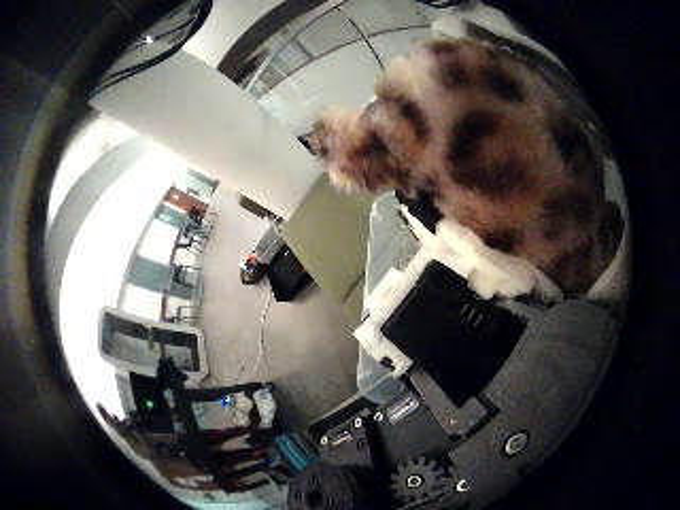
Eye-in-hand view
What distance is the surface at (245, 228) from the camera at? Approx. 251.1 centimetres
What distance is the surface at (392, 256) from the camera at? Approx. 44.5 centimetres
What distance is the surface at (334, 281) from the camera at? Approx. 61.1 centimetres
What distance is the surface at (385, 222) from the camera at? Approx. 41.7 centimetres
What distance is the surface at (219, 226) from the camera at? Approx. 368.4 centimetres
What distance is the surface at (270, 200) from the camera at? Approx. 101.4 centimetres
